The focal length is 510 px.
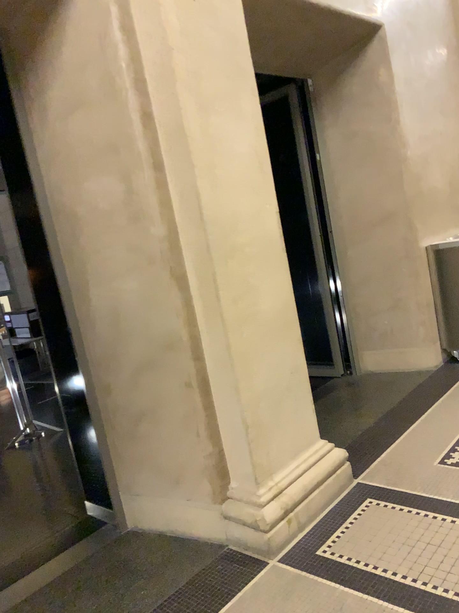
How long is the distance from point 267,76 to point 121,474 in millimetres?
3153

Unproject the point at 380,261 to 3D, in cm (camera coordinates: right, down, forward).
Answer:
(126, -32, 425)

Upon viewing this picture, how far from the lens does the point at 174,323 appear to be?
7.50 ft

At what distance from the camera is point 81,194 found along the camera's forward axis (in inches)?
93.3

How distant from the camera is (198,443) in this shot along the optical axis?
2357mm

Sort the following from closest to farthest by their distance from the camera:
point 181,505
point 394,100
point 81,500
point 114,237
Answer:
1. point 114,237
2. point 181,505
3. point 81,500
4. point 394,100

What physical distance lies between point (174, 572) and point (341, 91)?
359 centimetres

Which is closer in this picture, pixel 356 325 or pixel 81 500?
pixel 81 500

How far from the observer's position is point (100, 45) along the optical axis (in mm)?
2160

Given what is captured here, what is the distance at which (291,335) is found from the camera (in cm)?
255

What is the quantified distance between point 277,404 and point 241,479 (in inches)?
14.9

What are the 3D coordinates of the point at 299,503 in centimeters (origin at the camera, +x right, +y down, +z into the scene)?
(33, 95, 239)

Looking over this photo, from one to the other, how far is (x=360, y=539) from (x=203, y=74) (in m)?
2.14

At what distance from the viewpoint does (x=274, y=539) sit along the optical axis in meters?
2.23

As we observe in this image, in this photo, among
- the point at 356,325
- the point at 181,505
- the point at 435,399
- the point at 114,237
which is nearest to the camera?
the point at 114,237

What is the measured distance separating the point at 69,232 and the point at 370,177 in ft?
8.62

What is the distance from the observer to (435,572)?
1.94 metres

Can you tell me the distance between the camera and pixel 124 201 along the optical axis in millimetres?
2268

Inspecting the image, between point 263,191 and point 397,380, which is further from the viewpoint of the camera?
point 397,380

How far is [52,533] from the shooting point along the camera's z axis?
274 centimetres

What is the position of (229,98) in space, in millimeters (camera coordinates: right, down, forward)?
(5, -927, 2346)

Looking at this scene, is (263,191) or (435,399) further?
(435,399)

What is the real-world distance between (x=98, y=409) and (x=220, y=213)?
3.89ft
